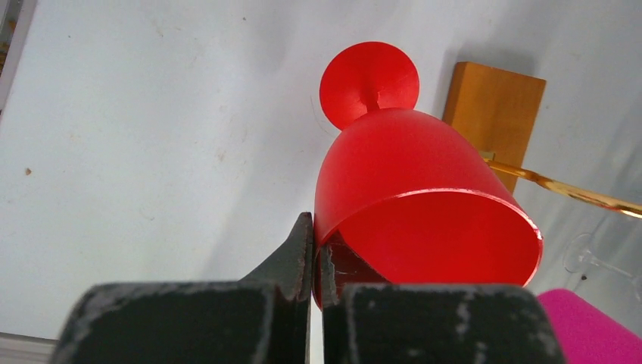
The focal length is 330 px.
- pixel (601, 335) depth from viewpoint: 21.2 cm
- pixel (445, 265) → pixel (601, 335) length: 15.8 cm
- straight-line distance pixel (218, 277) to pixel (156, 197): 11.0 cm
- nearest pick (pixel (241, 88), pixel (491, 39)): pixel (241, 88)
- distance from camera to pixel (156, 197): 31.7 cm
- depth reading for pixel (444, 33): 35.5 cm
- pixel (444, 33) ↔ pixel (491, 39) distance: 6.4 cm
